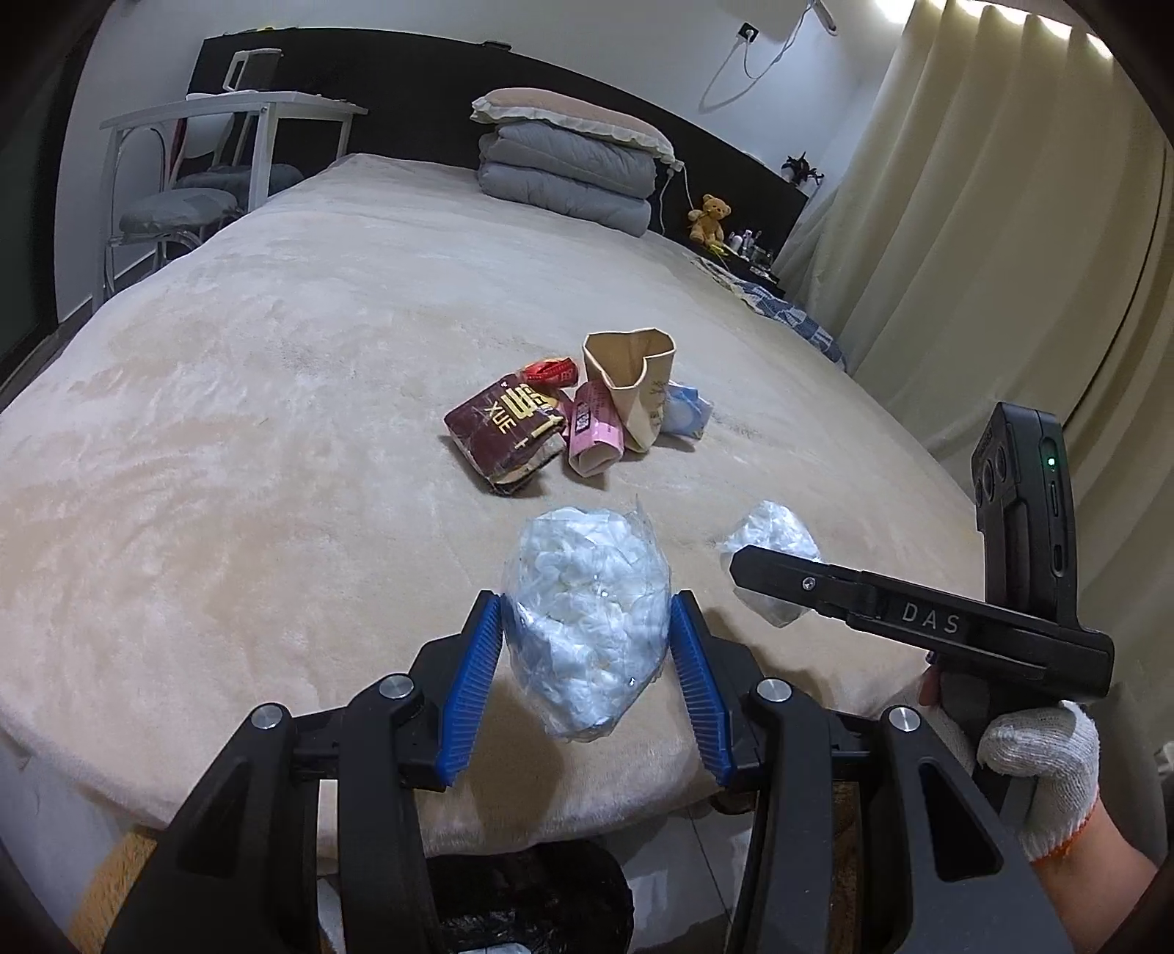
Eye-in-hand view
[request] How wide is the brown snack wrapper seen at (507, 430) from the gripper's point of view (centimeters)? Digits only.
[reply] 5.7
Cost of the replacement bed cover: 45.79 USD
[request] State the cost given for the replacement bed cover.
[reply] 45.79 USD
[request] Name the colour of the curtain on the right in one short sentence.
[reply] The curtain is cream-coloured.
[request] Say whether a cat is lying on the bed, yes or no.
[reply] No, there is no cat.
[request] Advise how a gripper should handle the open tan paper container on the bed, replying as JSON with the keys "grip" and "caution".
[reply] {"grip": "Pinch it gently by its sides", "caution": "Avoid squeezing hard, since the thin walls can crumple"}
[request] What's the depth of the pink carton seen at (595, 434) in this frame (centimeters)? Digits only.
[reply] 28.0
